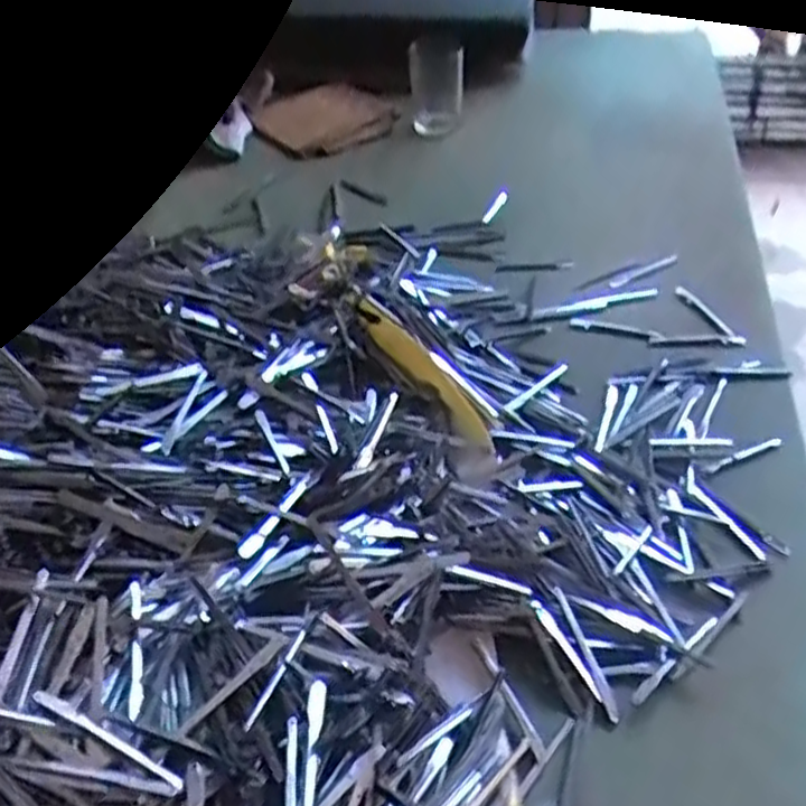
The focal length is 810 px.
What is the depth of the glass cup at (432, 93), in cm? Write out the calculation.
Edges: (434, 37), (434, 137)
Actual size ≈ 10.8 cm
Size in the image = 137 - 37 = 100 px
Depth = focal length · actual size / size in the image = 810 · 10.8 / 100 = 87.5 cm
